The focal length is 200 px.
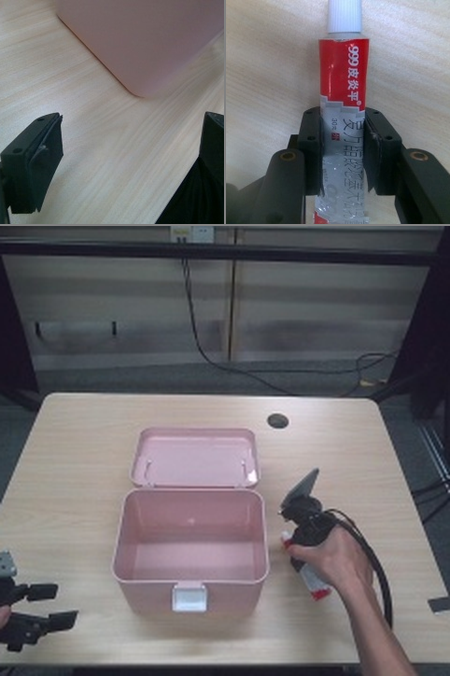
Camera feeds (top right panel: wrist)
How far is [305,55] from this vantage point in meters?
0.099

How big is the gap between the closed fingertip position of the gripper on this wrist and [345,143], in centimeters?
2.7

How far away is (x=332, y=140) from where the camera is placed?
86 mm

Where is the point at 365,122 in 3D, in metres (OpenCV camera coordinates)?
(0.011, 0.004, 0.085)

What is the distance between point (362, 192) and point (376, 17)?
0.080 m

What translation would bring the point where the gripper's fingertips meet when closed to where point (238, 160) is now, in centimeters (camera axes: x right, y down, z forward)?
(-5.9, 2.0, 0.3)

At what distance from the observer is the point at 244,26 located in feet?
0.309

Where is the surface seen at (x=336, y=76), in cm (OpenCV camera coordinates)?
(-0.1, -1.3, 7.7)

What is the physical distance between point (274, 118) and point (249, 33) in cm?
4.4

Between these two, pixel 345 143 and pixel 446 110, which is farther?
pixel 446 110

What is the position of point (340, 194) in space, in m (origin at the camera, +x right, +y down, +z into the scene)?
(0.001, 0.037, 0.092)

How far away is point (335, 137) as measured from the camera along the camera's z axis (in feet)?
0.280

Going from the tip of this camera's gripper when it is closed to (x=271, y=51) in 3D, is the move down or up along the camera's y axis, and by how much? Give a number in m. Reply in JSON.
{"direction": "up", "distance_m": 0.038}

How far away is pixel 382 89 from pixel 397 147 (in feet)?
0.128

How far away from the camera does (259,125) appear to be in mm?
109

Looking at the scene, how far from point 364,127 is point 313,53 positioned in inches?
1.73

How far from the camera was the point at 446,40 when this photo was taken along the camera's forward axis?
0.098m

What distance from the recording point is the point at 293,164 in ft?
0.216

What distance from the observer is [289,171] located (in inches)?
2.47

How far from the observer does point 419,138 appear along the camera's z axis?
0.370ft

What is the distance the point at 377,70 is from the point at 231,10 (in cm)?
7.5

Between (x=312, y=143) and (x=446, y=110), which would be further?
(x=446, y=110)

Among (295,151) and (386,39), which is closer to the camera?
(295,151)

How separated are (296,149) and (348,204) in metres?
0.040

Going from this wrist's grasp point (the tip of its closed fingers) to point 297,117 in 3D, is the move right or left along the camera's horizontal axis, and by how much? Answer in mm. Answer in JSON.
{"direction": "left", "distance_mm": 22}
